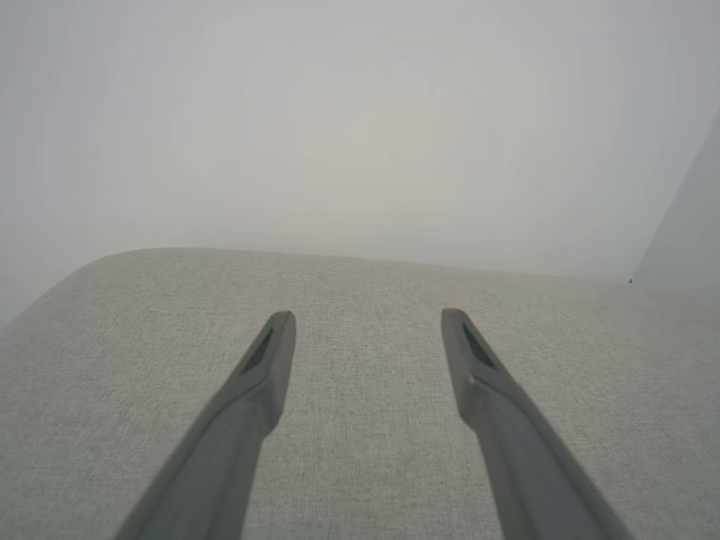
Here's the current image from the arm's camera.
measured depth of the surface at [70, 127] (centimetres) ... 54.8
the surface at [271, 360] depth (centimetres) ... 8.7
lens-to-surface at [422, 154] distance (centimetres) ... 57.7
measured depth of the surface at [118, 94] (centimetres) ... 52.5
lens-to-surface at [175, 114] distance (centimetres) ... 54.1
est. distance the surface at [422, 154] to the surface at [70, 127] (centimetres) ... 54.1
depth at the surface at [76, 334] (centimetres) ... 30.6
